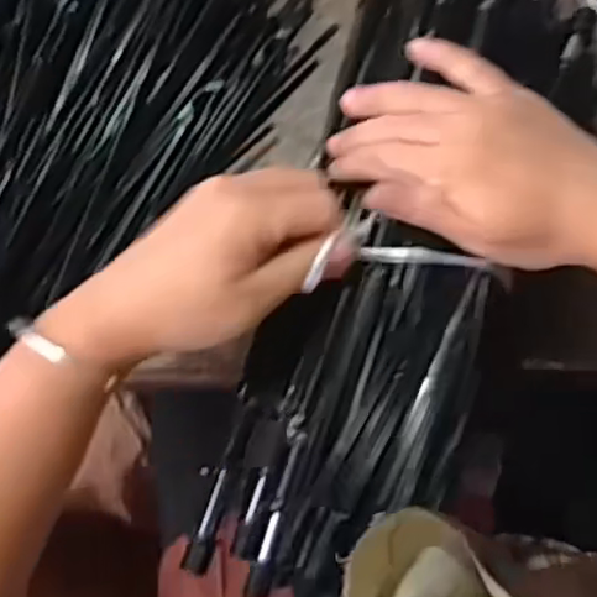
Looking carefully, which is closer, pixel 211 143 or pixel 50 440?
pixel 50 440

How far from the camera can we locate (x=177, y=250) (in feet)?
1.12

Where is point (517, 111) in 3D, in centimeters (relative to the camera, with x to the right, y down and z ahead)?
(9.6, -8.2, 33.6)

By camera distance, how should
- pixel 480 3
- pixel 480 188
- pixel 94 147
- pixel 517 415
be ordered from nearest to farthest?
pixel 480 188 → pixel 480 3 → pixel 94 147 → pixel 517 415

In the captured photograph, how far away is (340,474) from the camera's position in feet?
1.16

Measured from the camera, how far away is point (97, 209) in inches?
17.99

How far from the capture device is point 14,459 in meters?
0.33

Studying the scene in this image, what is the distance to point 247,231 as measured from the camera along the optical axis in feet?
1.09

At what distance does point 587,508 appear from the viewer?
613 mm

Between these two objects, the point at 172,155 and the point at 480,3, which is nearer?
the point at 480,3

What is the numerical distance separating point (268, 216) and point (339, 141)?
3.13 inches

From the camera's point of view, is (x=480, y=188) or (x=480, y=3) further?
(x=480, y=3)

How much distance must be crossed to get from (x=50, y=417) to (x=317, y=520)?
11.9 cm

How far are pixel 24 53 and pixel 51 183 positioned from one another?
7.0 centimetres

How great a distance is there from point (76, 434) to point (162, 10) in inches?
9.78

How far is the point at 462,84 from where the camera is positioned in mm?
363

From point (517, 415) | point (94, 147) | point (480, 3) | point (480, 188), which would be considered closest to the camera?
point (480, 188)

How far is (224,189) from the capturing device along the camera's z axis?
13.79 inches

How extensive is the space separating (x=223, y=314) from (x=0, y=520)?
119 millimetres

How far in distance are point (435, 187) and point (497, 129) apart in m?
0.04

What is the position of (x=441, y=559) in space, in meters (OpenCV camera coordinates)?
(0.057, 0.103, 0.314)

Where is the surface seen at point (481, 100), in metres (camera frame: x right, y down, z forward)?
(0.083, -0.090, 0.348)

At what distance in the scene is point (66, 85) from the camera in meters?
0.45
